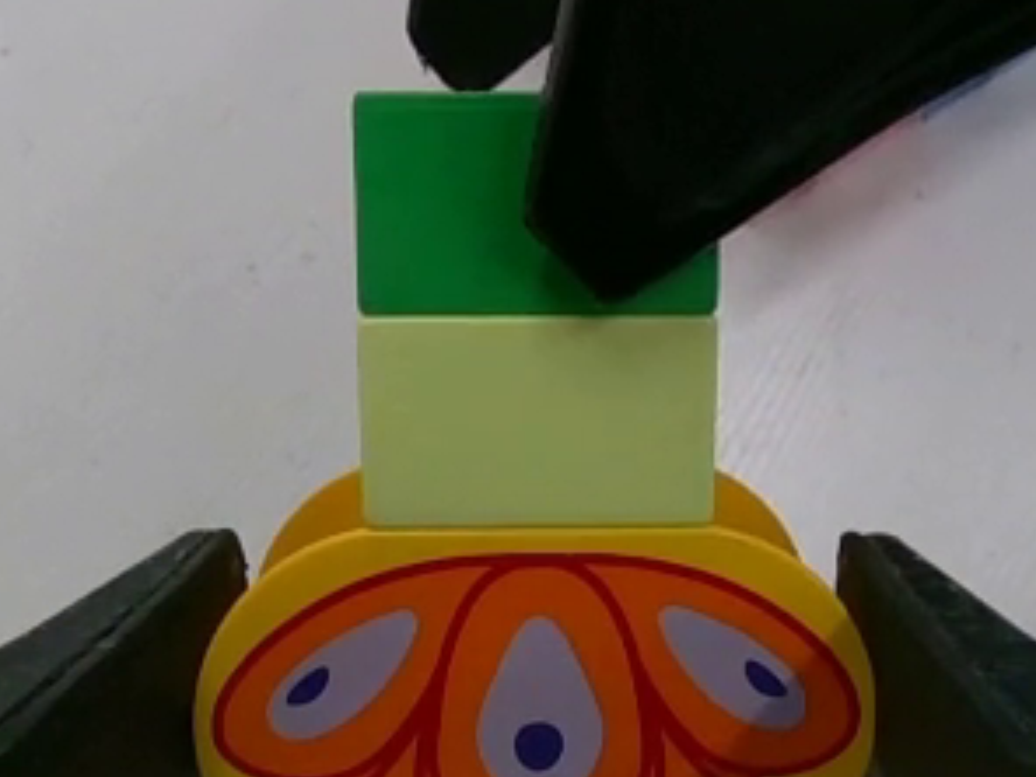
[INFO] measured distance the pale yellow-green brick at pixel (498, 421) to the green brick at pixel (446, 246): 1.6 centimetres.
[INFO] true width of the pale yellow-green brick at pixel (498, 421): 1.8 centimetres.
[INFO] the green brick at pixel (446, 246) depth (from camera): 11.7 centimetres.
